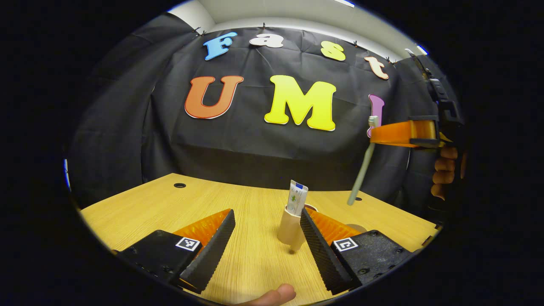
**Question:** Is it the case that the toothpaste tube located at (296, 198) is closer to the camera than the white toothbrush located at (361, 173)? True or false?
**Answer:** false

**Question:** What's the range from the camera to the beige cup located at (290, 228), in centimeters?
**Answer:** 22.3 cm

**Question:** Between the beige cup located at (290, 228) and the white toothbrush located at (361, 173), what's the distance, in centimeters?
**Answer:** 16.9 cm

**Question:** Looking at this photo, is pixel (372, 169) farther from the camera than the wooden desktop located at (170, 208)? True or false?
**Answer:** true

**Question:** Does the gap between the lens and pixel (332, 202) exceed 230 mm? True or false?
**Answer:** true

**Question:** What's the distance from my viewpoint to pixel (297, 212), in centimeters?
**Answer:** 22.5 cm

